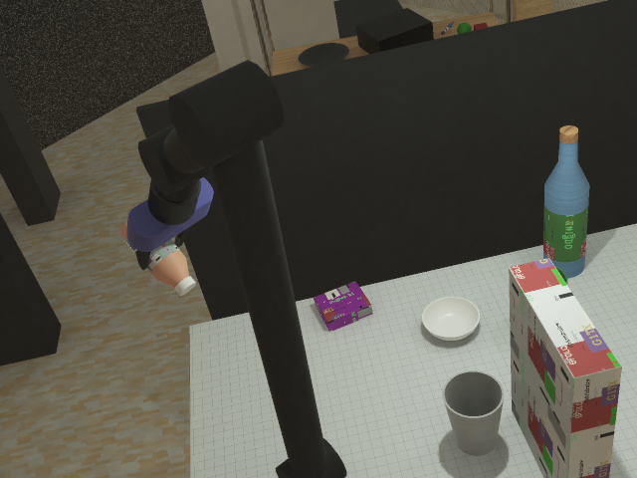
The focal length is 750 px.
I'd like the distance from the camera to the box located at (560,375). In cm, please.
~89.8 centimeters.

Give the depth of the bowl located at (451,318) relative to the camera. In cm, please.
~137.5 centimeters.

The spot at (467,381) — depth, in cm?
~114.5 centimeters.

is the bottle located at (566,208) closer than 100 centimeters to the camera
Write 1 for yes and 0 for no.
0

